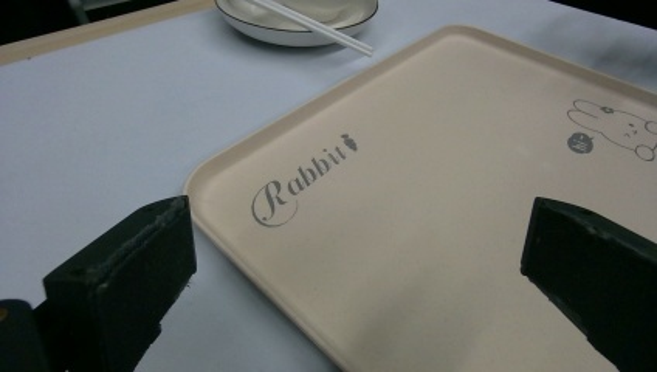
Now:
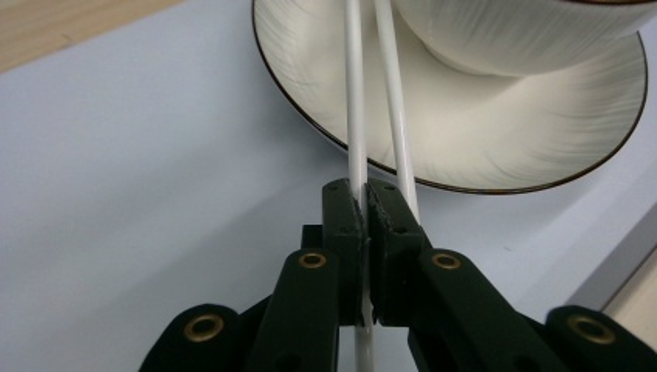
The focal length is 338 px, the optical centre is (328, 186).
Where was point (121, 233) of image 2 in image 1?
[162, 78]
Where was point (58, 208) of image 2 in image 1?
[131, 74]
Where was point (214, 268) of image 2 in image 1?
[205, 84]
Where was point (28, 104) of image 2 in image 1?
[113, 48]
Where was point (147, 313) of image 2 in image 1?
[176, 96]
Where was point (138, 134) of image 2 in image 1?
[165, 53]
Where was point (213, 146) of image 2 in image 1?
[200, 54]
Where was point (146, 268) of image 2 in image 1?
[174, 86]
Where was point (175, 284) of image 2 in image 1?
[188, 89]
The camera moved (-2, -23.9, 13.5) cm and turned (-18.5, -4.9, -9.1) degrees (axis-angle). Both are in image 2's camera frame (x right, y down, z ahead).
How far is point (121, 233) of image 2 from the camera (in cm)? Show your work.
In image 1: (162, 78)
Lens distortion: small
Corrected for the turn = (162, 78) rotated by (18.5, 4.9, 9.1) degrees = (200, -82)
Shift in y = -82 - 233 = -315 px
Pixels from centre = -82 - 186 = -268 px
Depth = (focal length * move down - pixels from centre * move ahead) / shift = (338 * (-23.9) - (-268) * 13.5) / (-315) = (-8078.2 - (-3618)) / (-315) = -4460.2 / (-315) = 14.2 cm
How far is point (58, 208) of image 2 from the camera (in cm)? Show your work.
In image 1: (131, 74)
Lens distortion: small
Corrected for the turn = (131, 74) rotated by (18.5, 4.9, 9.1) degrees = (166, -92)
Shift in y = -92 - 208 = -300 px
Pixels from centre = -92 - 186 = -278 px
Depth = (focal length * move down - pixels from centre * move ahead) / shift = (338 * (-23.9) - (-278) * 13.5) / (-300) = (-8078.2 - (-3753)) / (-300) = -4325.2 / (-300) = 14.4 cm
